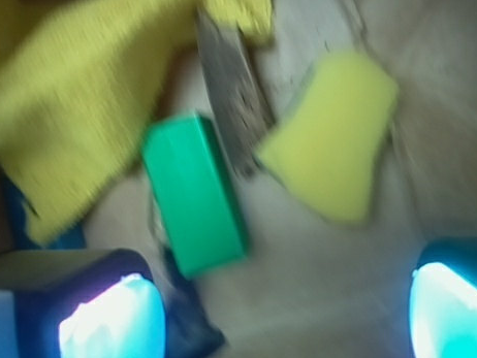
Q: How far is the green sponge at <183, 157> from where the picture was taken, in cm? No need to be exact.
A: 14 cm
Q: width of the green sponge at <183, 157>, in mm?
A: 30 mm
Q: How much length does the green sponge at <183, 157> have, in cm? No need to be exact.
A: 6 cm
